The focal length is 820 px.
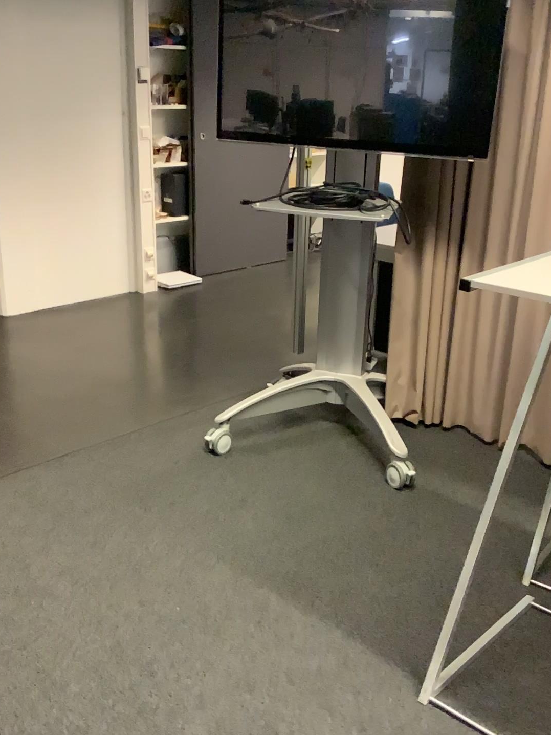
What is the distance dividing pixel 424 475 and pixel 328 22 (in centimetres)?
178

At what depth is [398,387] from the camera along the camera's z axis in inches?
146

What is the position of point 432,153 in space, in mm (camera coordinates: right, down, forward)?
(583, -794, 3026)

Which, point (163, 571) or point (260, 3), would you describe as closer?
point (163, 571)

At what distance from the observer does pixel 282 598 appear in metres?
2.47

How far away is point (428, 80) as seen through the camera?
2.96 m

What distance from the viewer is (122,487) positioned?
10.1 ft

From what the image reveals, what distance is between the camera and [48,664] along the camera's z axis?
7.11 ft

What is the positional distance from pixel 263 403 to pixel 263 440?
0.54 ft

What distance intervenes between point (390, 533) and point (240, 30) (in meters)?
1.99

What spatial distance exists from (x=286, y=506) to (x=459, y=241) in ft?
4.39

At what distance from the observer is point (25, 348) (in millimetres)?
4622

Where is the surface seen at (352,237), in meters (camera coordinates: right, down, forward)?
(0.32, -0.54, 3.38)

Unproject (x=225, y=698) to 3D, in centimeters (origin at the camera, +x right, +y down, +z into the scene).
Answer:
(-13, 83, 206)

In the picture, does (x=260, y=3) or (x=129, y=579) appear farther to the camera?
(x=260, y=3)

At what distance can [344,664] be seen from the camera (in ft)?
7.20

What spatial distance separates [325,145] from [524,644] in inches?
75.4

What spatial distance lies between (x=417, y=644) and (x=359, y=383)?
1390 mm

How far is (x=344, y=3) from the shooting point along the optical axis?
9.80ft

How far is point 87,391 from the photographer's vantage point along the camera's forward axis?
4.00m
